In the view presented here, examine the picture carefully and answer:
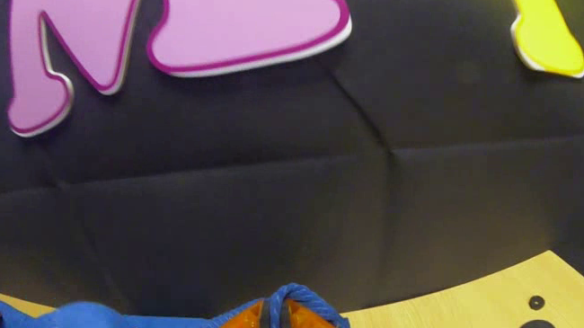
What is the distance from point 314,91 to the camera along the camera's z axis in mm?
205

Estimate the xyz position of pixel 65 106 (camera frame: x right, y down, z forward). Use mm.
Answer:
(-207, -66, 200)

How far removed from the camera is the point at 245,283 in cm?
28.0

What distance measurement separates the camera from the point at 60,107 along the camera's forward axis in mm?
200

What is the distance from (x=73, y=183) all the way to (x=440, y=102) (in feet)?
1.15

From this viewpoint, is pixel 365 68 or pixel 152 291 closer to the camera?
pixel 365 68

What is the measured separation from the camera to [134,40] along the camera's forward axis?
7.32 inches

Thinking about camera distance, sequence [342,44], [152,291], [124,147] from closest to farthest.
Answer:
[342,44], [124,147], [152,291]

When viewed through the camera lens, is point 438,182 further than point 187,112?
Yes

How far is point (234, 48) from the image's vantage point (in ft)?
0.62

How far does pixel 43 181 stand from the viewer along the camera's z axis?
0.23m

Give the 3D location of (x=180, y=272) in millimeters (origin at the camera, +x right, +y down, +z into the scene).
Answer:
(-120, 133, 274)

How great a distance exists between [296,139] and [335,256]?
0.14 meters

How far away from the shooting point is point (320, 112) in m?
0.21

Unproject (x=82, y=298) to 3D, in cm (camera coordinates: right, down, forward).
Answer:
(-31.5, 22.5, 30.1)

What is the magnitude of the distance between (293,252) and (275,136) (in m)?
0.13

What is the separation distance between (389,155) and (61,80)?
30.2cm

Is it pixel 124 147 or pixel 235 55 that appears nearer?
pixel 235 55

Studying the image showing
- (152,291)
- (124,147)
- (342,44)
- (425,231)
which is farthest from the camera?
(152,291)

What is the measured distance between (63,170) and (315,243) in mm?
268

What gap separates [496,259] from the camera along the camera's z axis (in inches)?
11.36

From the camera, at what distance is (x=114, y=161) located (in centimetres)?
22.3

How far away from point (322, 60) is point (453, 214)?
205mm
